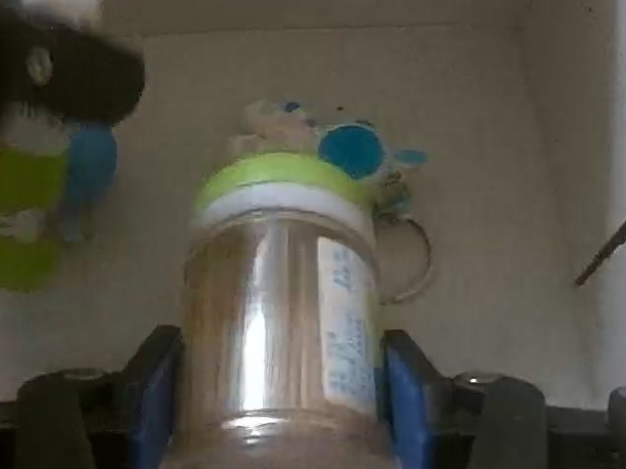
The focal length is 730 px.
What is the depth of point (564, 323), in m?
0.199
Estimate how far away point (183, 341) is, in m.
0.123
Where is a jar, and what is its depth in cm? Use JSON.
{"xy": [280, 436], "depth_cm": 10.5}
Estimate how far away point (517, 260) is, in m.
0.209
